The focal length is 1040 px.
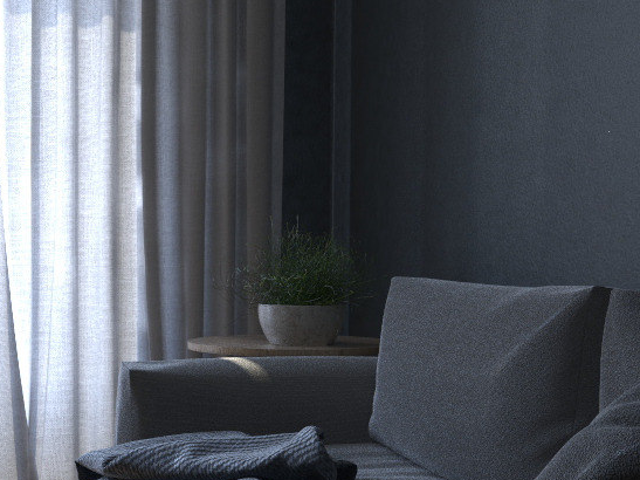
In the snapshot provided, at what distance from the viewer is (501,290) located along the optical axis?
6.47 feet

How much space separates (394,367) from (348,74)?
5.91 feet

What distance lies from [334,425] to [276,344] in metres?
0.47

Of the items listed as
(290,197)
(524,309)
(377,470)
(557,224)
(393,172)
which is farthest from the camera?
(290,197)

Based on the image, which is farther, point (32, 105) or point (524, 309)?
point (32, 105)

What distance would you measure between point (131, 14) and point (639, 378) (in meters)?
2.51

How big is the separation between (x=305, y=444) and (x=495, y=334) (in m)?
0.37

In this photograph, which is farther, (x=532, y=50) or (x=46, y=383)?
(x=46, y=383)

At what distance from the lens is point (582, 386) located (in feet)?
5.24

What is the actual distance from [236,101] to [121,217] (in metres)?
0.57

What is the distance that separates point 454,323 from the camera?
6.39ft

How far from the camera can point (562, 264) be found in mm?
2254

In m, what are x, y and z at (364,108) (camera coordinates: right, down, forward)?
(0.15, -0.44, 3.52)

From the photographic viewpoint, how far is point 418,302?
7.12 feet

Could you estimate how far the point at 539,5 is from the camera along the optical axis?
93.7 inches

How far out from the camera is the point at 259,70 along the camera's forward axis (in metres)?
3.54

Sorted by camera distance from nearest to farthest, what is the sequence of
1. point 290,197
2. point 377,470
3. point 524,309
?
point 524,309 < point 377,470 < point 290,197

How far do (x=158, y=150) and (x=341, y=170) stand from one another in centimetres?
69

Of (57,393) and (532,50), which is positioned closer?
(532,50)

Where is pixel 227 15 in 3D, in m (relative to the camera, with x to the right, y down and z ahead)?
(-0.31, -0.74, 3.49)

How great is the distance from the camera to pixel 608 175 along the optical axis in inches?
82.3

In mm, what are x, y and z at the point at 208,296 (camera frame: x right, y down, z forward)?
(-377, 193, 3502)

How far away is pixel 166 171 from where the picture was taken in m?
3.46
